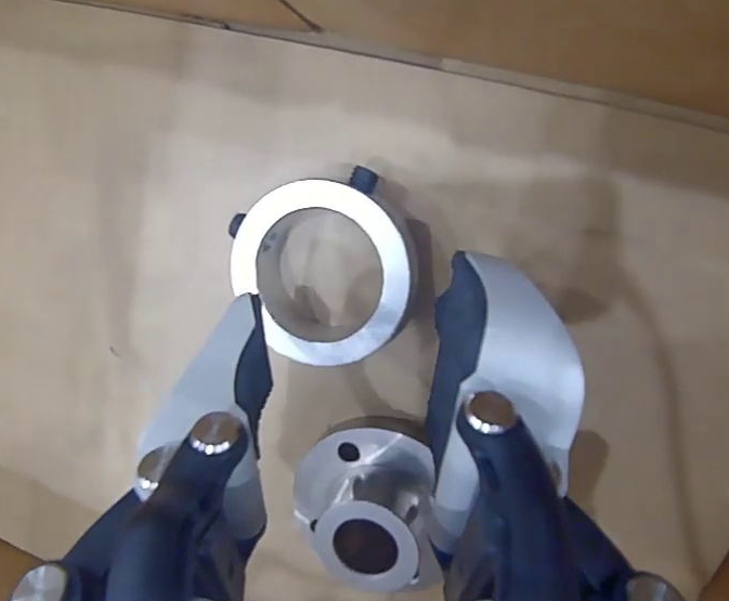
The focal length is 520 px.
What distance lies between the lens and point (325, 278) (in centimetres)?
14.8

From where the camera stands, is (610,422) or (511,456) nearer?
(511,456)

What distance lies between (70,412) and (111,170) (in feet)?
0.30

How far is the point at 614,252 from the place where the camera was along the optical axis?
0.13 m

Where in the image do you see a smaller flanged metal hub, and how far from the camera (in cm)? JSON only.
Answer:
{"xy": [366, 509], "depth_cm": 13.1}

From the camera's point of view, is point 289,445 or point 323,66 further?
point 289,445

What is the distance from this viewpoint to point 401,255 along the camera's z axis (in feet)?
0.43

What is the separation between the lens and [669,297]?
12.7 centimetres

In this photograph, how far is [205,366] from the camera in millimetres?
100

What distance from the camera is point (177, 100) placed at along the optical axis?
0.14m

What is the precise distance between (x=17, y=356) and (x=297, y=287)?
0.12m

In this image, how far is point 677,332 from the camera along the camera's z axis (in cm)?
12.9

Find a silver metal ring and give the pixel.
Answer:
[324,274]

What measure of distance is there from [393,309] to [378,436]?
0.04 metres

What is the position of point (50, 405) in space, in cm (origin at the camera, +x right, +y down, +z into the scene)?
(-11.8, 3.9, 18.7)

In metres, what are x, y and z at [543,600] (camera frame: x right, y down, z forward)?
(0.021, 0.036, 0.061)

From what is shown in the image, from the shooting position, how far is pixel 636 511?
143mm

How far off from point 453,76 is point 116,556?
0.396 ft
